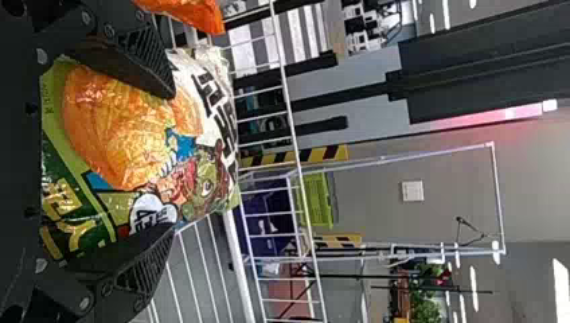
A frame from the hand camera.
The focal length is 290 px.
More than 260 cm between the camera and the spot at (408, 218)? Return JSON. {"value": false}
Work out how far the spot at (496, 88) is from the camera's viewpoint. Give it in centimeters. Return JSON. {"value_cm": 105.5}
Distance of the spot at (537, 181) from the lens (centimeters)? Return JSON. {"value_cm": 161.9}
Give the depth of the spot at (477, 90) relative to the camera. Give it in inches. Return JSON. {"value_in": 42.3}
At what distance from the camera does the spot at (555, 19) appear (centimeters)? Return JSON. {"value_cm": 98.0}
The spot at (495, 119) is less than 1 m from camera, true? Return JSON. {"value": false}
